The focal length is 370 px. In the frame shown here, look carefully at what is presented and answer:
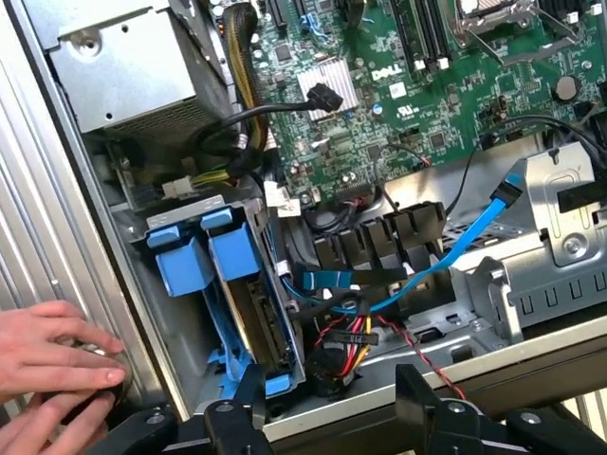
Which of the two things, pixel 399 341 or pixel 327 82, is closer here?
pixel 399 341

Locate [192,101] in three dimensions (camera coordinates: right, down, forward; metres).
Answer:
(-0.058, -0.068, 0.195)

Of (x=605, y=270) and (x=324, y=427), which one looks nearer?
(x=324, y=427)

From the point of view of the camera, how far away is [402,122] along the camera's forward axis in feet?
1.112

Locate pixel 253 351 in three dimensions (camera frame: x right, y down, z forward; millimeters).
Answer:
(-30, 72, 224)

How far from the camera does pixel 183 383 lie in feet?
0.714

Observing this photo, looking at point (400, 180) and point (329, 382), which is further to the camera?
point (400, 180)

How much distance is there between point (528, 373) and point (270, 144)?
0.743 ft

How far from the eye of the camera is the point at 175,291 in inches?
8.32

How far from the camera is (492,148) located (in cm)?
35.8

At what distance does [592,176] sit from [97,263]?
43.5 cm

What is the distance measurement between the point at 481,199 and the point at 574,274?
0.112m

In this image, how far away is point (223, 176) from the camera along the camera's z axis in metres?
0.273

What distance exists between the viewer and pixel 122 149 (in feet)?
0.726

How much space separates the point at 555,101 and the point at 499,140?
6.3 centimetres

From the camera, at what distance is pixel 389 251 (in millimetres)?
277

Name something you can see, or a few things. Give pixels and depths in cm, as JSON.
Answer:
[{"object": "power supply", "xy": [123, 76], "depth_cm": 18.7}, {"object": "carriers", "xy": [228, 251], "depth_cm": 21.1}]

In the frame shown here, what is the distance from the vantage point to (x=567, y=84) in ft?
1.093
